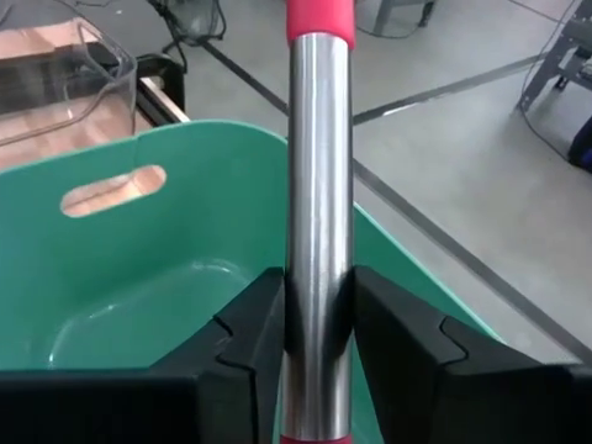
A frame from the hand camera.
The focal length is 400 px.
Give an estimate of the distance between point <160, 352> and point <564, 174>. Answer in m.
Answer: ~2.415 metres
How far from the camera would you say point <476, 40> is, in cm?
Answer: ~323.6 centimetres
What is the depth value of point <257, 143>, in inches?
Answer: ~9.9 inches
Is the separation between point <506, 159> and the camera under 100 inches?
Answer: Yes
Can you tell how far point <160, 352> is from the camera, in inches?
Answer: ~10.2 inches
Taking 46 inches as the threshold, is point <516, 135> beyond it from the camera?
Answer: Yes
